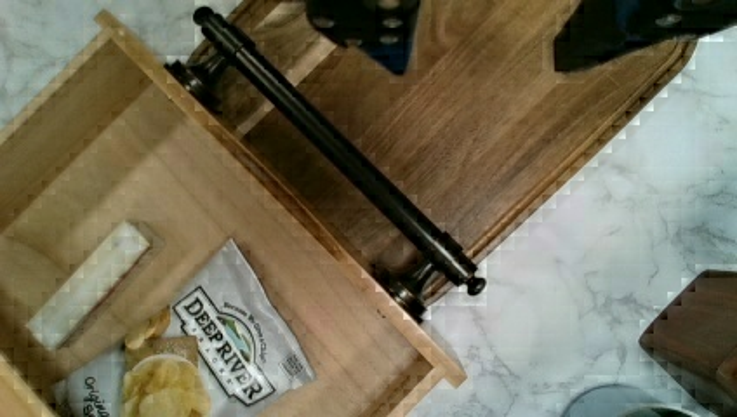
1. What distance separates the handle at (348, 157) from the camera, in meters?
0.398
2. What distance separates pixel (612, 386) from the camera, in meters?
0.455
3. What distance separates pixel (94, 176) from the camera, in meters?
0.463
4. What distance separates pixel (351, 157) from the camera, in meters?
0.398
